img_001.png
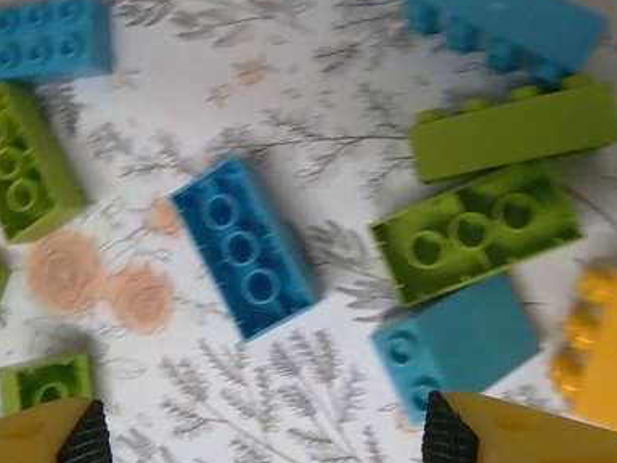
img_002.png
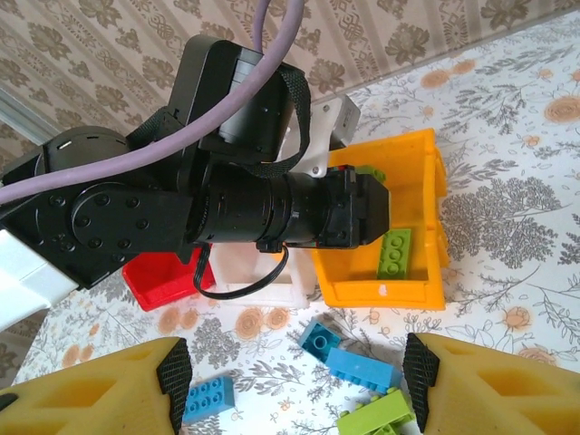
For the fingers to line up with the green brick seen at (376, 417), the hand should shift 2.7 inches right.
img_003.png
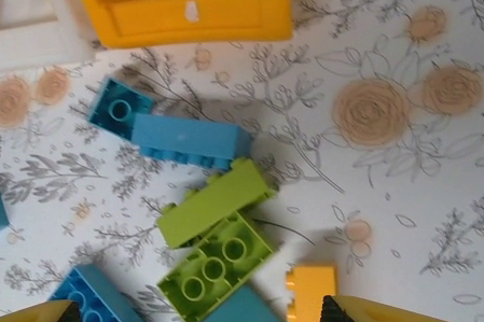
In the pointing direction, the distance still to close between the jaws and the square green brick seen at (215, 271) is 4.6 inches.
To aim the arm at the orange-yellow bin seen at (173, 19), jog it 0.5 inches left and 1.6 inches up.
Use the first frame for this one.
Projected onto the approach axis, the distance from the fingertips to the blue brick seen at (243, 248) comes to 5.5 inches.
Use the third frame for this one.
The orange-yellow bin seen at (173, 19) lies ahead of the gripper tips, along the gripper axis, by 7.2 inches.
